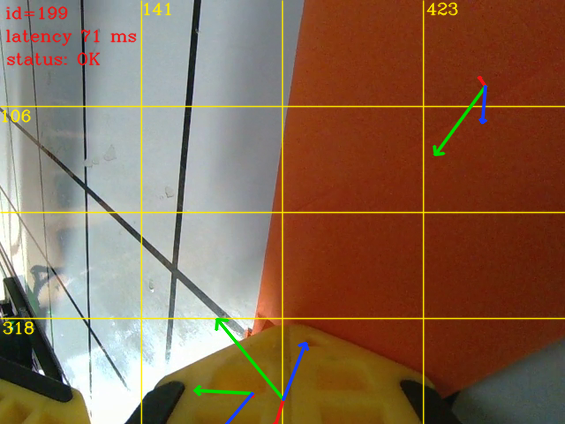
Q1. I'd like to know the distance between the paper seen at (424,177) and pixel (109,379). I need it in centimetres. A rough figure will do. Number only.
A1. 24

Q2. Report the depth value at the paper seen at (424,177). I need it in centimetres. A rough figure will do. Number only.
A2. 6

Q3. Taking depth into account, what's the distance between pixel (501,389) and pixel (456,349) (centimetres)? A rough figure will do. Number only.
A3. 1

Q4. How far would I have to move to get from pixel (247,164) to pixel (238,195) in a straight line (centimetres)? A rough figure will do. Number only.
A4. 1

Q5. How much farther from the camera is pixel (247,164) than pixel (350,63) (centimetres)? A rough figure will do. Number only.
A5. 3

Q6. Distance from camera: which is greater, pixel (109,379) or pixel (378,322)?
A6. pixel (109,379)

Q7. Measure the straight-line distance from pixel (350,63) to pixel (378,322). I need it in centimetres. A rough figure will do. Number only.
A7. 5

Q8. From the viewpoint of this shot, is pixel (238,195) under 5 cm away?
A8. No.

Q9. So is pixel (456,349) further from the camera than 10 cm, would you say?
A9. No.

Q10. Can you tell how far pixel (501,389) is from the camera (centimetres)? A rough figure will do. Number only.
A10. 6

